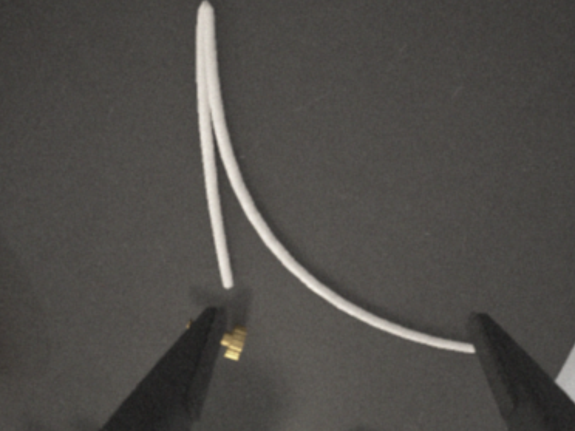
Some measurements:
lateral correction for the bolt = Left.
forward reach from the fingertips to the surface at <520, 3> = 8.1 cm.
gripper lateral delta to the surface at <299, 0> = 1.7 cm to the left.
lateral and vertical end effector move to the surface at <509, 135> = 8.0 cm to the right; 3.7 cm up.
the surface at <520, 3> L/R of the jaws = Right.
vertical aim offset for the surface at <520, 3>, gripper frame = 10.0 cm up.
the bolt along-axis offset from fingertips = 6.0 cm.
